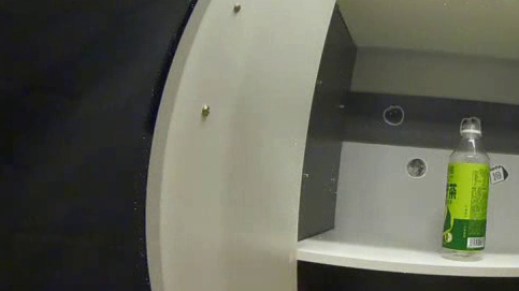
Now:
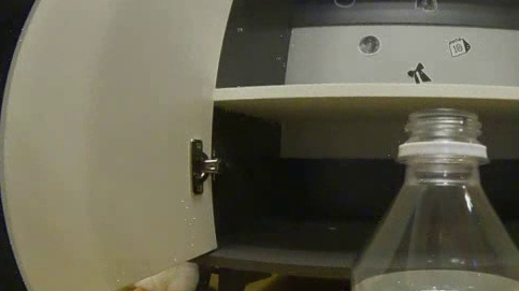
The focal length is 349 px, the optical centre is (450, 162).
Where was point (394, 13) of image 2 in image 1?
[440, 135]
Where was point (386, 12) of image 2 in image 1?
[432, 133]
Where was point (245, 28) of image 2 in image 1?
[308, 173]
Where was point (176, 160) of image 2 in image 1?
out of view
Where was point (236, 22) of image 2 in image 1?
[302, 174]
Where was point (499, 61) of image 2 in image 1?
out of view
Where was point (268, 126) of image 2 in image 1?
hidden
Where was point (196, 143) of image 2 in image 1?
out of view
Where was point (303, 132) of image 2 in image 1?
hidden
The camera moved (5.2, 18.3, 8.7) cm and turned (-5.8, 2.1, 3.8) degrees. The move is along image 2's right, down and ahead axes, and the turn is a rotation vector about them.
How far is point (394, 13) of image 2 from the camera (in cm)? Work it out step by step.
In image 1: (440, 135)
Lens distortion: too large to triangulate
Depth ≈ 57.7 cm
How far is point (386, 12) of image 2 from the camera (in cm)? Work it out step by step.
In image 1: (432, 133)
Lens distortion: too large to triangulate
Depth ≈ 57.6 cm
